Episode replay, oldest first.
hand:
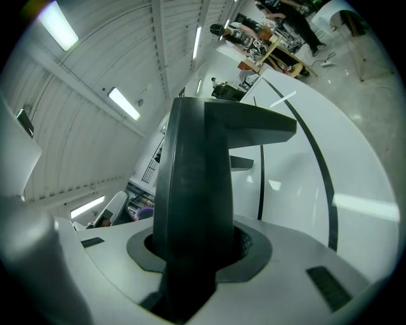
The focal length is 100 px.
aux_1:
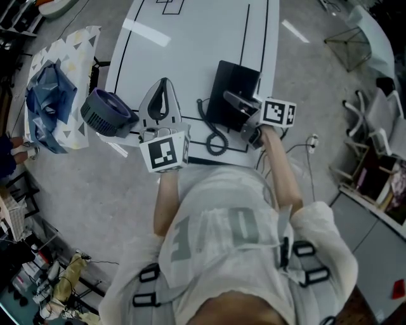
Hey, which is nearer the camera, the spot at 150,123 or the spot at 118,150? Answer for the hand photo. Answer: the spot at 118,150
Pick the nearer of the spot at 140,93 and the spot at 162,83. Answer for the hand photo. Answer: the spot at 140,93
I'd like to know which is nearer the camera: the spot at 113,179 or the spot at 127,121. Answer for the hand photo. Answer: the spot at 127,121
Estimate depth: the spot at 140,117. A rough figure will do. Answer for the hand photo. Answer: about 2.7 m
